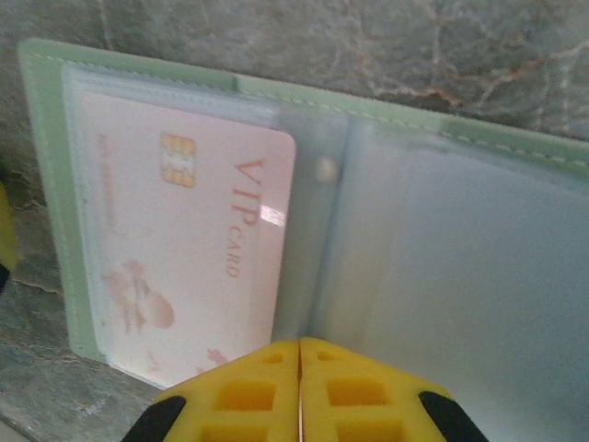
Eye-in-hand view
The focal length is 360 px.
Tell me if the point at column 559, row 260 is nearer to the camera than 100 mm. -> Yes.
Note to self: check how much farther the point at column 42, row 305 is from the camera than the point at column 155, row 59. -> 57 mm.
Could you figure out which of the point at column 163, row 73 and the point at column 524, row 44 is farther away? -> The point at column 163, row 73.
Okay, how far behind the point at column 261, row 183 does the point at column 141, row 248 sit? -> 21 mm.
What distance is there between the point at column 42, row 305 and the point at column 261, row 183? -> 119 mm.
